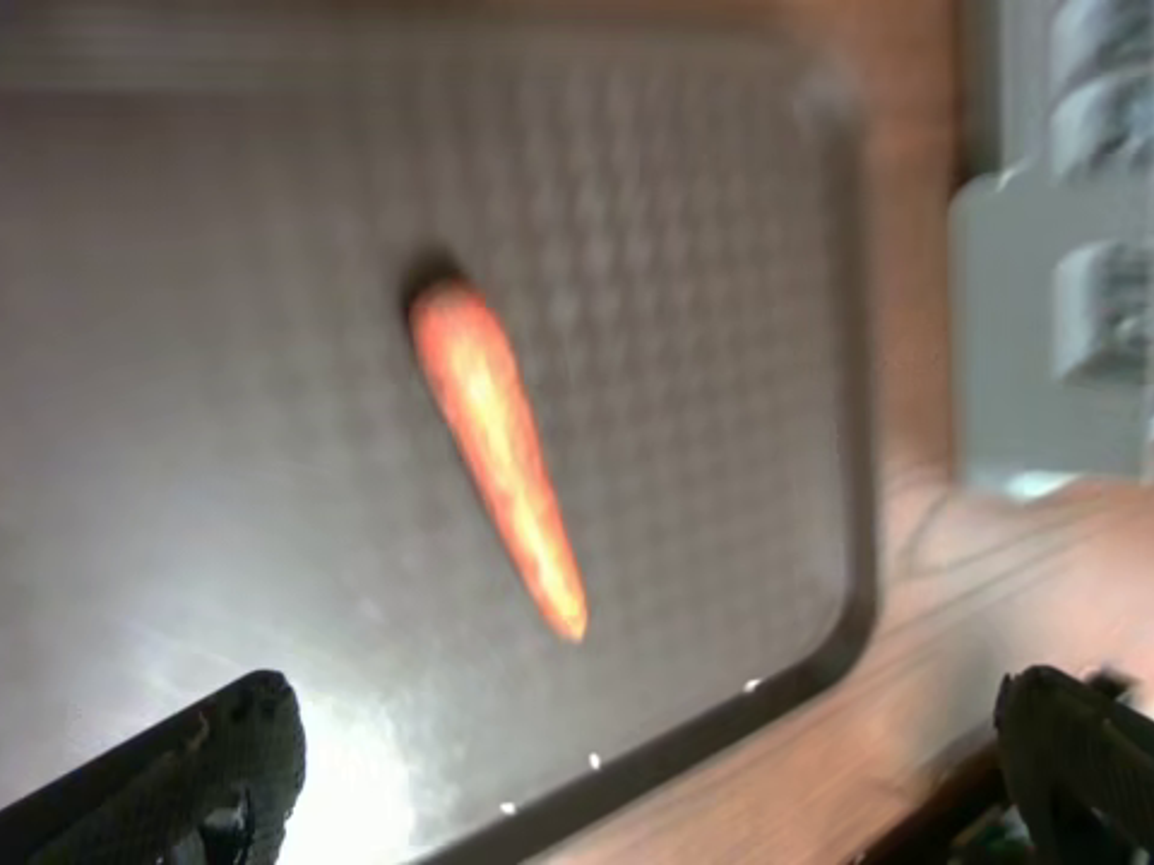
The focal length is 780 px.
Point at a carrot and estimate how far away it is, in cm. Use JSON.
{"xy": [455, 327], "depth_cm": 23.6}
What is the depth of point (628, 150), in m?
0.292
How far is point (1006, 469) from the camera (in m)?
0.425
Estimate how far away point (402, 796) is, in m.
0.278
